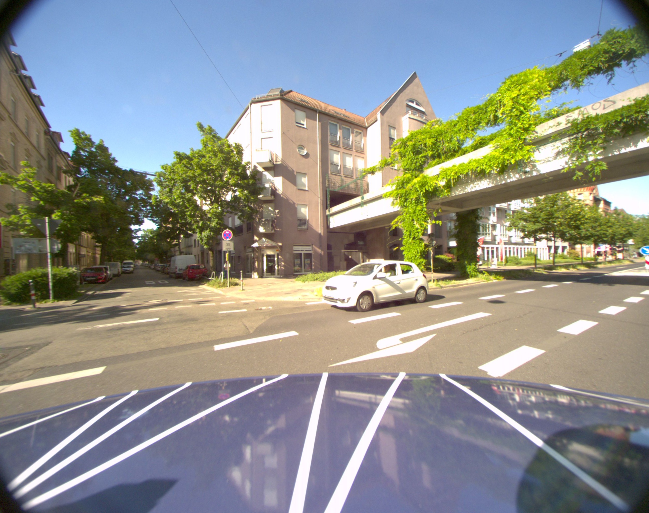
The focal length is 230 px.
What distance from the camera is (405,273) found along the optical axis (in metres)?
7.96

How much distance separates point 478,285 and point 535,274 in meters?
10.1

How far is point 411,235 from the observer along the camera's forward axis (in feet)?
40.3

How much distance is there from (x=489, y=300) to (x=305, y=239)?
1420 centimetres

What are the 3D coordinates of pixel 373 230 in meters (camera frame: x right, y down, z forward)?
(4.89, -2.91, 23.36)

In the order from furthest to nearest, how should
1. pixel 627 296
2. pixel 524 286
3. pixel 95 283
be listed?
pixel 95 283, pixel 524 286, pixel 627 296

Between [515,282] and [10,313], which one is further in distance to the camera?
[515,282]

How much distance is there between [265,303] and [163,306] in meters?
3.80

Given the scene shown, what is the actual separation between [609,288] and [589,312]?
27.1ft

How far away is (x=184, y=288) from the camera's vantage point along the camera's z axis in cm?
1481

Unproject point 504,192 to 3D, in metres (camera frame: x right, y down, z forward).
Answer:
(9.33, -3.47, 11.92)

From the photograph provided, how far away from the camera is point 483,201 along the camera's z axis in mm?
13432

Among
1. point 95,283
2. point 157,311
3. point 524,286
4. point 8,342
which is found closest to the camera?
point 8,342

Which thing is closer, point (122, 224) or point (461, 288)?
point (461, 288)

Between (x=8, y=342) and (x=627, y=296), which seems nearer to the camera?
(x=8, y=342)

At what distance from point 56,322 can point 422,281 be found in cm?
1117

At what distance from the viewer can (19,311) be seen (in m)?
8.27

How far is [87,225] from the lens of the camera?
13393mm

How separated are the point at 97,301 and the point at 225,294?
5.37 metres

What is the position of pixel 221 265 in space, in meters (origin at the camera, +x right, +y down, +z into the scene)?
(-13.36, 0.84, 29.13)

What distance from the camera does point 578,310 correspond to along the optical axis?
7033 mm

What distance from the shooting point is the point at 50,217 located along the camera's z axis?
1357 cm

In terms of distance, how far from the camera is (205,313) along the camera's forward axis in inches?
289
